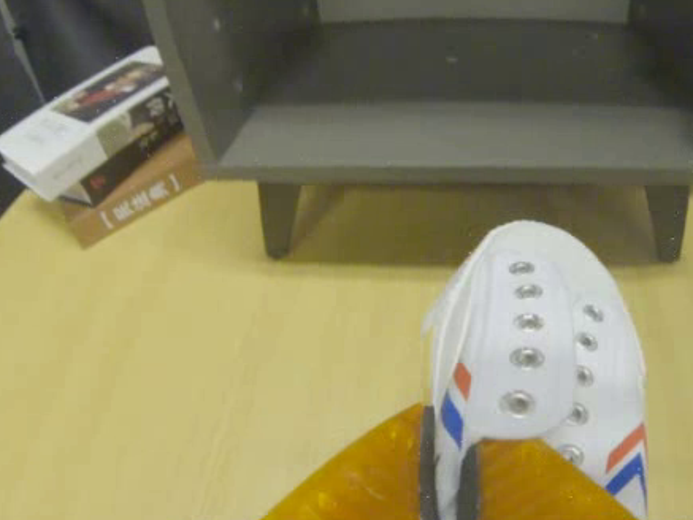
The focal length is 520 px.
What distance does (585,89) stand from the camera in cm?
33.4

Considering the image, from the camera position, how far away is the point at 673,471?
0.252m

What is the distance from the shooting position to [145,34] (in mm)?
694

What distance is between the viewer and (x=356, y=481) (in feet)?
0.368

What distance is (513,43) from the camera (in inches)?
15.79

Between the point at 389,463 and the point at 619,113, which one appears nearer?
the point at 389,463

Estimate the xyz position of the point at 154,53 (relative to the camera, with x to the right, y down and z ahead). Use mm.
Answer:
(-248, -282, 566)

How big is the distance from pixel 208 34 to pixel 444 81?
0.587 feet

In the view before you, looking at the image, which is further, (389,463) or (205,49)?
(205,49)

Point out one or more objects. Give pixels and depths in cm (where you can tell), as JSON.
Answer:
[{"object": "white shoe", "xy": [539, 351]}, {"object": "wooden floor", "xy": [149, 387], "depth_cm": 36.1}]

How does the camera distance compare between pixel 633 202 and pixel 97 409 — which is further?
pixel 633 202

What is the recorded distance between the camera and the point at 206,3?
284 mm

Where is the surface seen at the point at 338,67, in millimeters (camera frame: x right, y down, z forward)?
(-11, -182, 404)

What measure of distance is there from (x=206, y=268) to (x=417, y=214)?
0.196 metres

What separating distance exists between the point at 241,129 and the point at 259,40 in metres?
0.085

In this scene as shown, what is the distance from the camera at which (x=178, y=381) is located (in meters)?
0.364

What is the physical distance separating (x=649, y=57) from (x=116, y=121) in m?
0.495

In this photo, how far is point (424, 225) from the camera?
1.476ft
